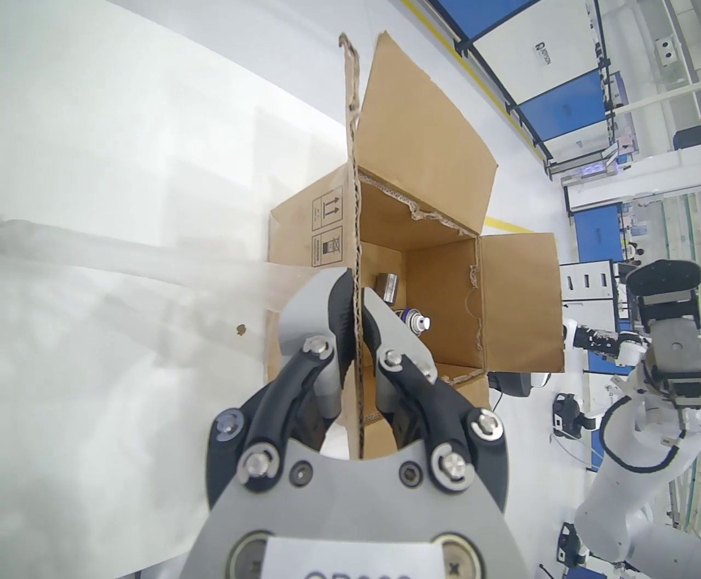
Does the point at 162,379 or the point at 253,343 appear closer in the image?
the point at 162,379

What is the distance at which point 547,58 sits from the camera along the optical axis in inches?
92.85

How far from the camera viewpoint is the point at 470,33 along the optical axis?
2126 mm

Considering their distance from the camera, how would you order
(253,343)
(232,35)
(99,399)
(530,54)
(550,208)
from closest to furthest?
(99,399), (253,343), (232,35), (530,54), (550,208)

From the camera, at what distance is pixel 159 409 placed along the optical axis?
0.26 m

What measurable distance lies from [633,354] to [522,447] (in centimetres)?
195.3

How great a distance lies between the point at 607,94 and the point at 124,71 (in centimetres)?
464.4

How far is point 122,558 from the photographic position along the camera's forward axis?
0.22 meters

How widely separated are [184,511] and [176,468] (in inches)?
1.91

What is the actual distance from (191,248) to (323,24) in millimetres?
1599

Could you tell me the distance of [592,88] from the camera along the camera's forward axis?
272.7cm

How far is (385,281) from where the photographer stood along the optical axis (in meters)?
0.38

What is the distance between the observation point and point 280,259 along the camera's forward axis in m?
0.31

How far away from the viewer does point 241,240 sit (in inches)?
12.93

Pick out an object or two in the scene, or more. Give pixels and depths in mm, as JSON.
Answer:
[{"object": "short silver metal cylinder", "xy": [386, 285], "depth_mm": 382}]

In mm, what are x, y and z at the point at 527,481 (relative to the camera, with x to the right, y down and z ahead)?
(1984, 2234, 2882)

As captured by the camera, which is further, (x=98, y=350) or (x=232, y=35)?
(x=232, y=35)

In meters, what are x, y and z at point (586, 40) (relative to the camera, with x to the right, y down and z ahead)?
(2.122, -2.300, 2.086)
